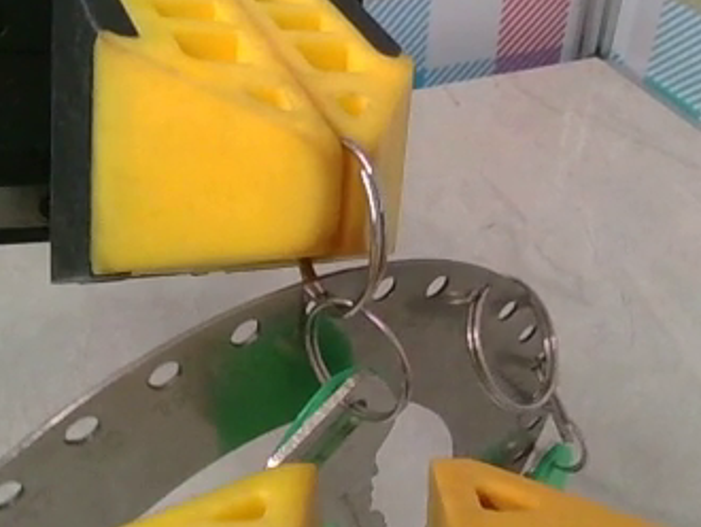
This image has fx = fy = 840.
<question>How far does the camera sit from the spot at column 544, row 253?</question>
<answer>24.5 inches</answer>
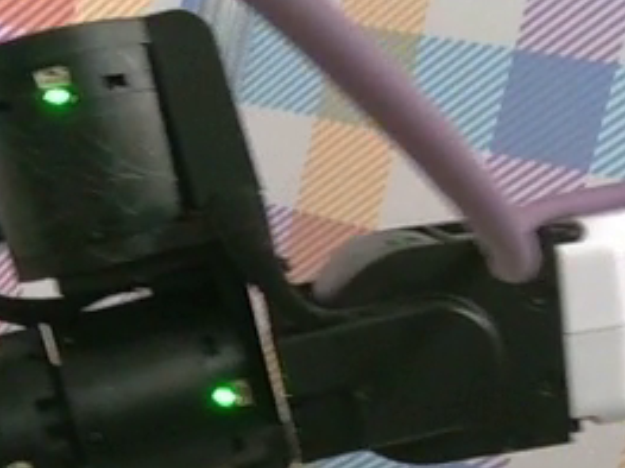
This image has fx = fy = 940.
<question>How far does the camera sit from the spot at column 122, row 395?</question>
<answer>9.2 inches</answer>
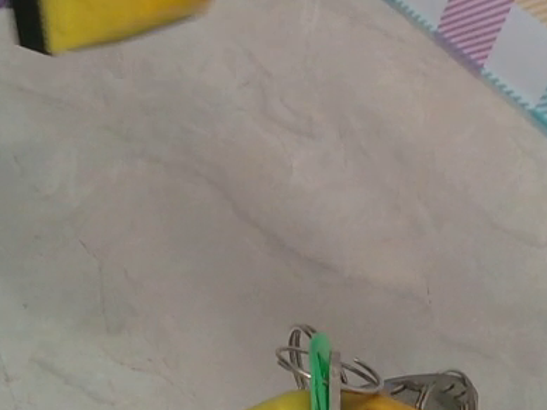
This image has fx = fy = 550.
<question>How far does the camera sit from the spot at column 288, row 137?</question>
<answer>21.4 inches</answer>
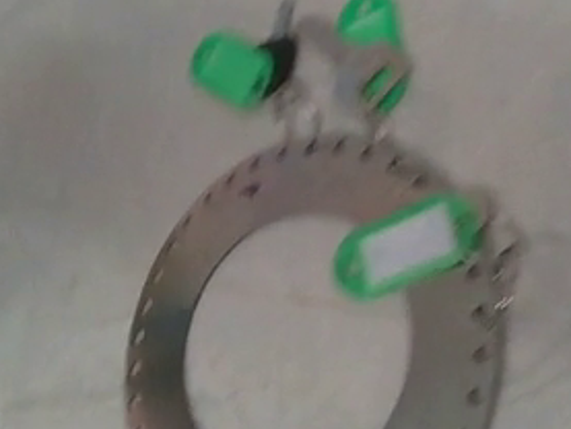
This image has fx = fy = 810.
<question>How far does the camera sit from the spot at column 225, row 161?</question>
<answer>11.7 inches</answer>
